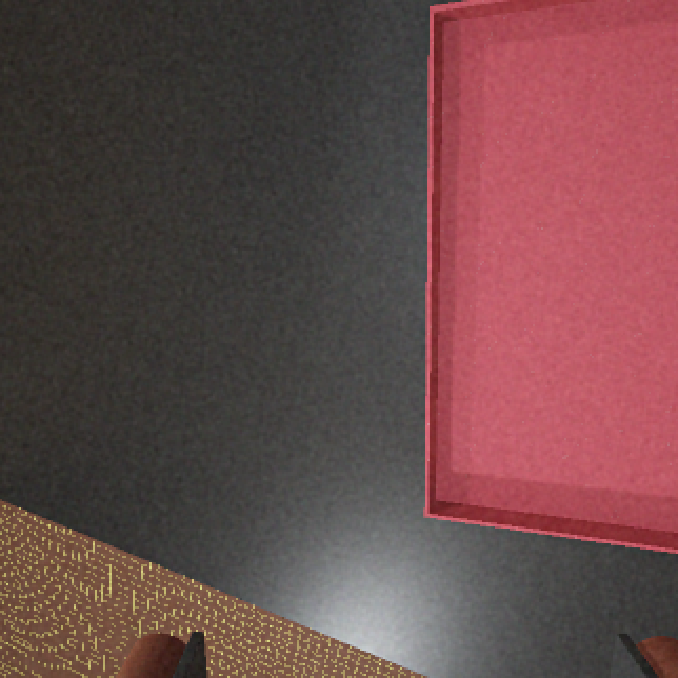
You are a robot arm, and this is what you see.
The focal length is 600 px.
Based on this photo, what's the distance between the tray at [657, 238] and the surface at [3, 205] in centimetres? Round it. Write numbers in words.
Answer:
Forty-three centimetres.
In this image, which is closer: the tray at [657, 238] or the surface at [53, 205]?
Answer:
The tray at [657, 238].
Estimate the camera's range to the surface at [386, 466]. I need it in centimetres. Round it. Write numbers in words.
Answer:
Thirty-nine centimetres.
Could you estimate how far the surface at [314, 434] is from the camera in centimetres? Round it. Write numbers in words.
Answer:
Forty centimetres.
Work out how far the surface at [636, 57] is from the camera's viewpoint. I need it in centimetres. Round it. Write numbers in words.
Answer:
Twenty-nine centimetres.
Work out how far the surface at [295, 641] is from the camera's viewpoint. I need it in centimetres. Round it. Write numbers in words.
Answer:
One hundred forty-one centimetres.
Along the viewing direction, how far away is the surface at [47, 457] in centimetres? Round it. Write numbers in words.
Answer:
Fifty centimetres.
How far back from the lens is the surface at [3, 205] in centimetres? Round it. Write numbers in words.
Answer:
Forty-six centimetres.
